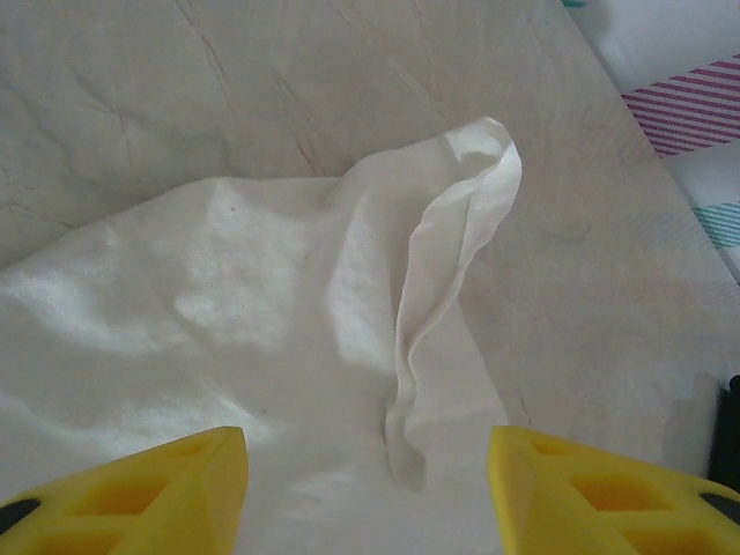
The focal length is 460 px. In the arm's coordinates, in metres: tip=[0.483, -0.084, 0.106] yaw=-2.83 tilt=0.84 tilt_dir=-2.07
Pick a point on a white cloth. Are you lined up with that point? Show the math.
White cloth: pixel (283, 309)
Spot straight below the gripper: (218, 397)
Offset right in the image ~ 0.025 m
Offset up in the image ~ 0.031 m
Image right, in the arm's axes = (cos(yaw), sin(yaw)) = (cos(-2.83), sin(-2.83)) = (-0.952, -0.307)
Image up, in the arm's axes = (-sin(yaw), cos(yaw)) = (0.307, -0.952)
Move = offset right * image right + offset up * image up = 0.025 * (-0.952, -0.307) + 0.031 * (0.307, -0.952) = (-0.014, -0.037) m
New position = tip + move = (0.483, -0.084) + (-0.014, -0.037) = (0.469, -0.121) m
Distance to move = sqrt((-0.014)**2 + (-0.037)**2) = 0.040 m
Lined up (within 0.02 m)? 0.040 >= 0.02, so no
